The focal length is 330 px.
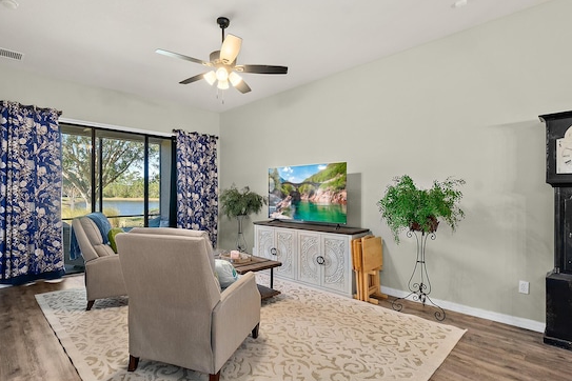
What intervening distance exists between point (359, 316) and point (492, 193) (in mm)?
1719

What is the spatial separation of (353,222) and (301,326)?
1.75 m

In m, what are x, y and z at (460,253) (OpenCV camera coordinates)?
(1.77, 0.64, 3.38)

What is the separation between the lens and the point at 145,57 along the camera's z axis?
390 centimetres

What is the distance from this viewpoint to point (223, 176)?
633 cm

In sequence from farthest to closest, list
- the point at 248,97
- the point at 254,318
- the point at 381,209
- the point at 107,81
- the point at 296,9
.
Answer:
the point at 248,97 → the point at 107,81 → the point at 381,209 → the point at 296,9 → the point at 254,318

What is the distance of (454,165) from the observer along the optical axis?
346cm

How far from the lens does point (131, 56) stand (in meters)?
3.86

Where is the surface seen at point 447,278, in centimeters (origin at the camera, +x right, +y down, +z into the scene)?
(168, 92, 346)

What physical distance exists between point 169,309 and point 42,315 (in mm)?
2075

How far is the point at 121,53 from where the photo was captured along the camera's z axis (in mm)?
3778

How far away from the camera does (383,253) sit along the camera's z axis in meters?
3.96

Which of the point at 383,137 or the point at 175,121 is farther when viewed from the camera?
the point at 175,121

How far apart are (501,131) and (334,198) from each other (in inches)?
72.7

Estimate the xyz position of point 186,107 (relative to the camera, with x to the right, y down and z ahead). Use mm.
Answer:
(-1771, -1471, 5940)

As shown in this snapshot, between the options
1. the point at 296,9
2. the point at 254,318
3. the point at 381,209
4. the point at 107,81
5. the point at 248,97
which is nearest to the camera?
the point at 254,318

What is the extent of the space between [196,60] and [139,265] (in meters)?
1.84

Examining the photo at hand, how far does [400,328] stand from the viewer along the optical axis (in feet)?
9.48

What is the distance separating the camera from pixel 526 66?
121 inches

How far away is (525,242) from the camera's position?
3.01 meters

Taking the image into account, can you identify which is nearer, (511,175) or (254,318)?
(254,318)

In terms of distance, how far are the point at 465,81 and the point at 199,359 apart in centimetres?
345
